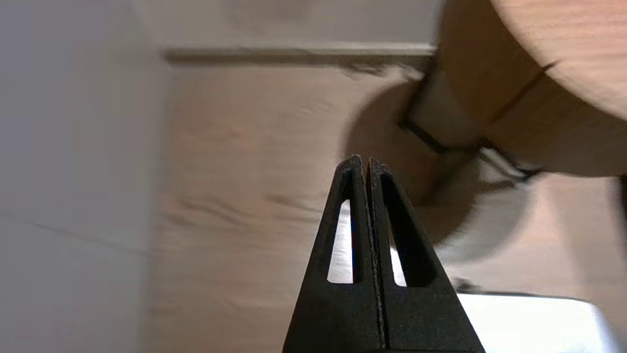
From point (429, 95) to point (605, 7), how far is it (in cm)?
59.3

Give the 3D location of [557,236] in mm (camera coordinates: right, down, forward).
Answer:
(588, 145, 874)

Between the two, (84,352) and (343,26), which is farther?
(343,26)

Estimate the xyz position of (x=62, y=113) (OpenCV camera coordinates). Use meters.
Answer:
(-0.373, -0.094, 0.581)

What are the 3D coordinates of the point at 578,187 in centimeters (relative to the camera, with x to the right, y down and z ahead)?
(67.5, 2.6, 92.2)

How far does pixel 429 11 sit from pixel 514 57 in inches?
20.44

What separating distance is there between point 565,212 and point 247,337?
818 mm

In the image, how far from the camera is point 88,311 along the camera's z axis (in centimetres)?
64.6

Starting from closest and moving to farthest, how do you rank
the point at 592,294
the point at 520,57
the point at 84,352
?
the point at 520,57
the point at 84,352
the point at 592,294

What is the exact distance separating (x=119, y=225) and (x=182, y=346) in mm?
311

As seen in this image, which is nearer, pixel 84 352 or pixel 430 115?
pixel 84 352

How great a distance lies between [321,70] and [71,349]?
2.636 feet

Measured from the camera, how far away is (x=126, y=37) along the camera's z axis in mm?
778

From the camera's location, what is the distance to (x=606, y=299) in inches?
32.25

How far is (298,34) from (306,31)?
0.89 inches

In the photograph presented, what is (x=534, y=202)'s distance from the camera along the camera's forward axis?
0.904 metres

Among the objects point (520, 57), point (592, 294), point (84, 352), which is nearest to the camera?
point (520, 57)

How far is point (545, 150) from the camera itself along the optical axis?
46.0 centimetres

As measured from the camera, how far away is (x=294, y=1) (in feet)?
2.682

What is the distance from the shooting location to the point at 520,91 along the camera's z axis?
1.365 ft

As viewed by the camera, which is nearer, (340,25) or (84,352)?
(84,352)

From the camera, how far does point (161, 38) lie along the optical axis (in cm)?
92.9

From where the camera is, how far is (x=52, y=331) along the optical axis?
0.558 m
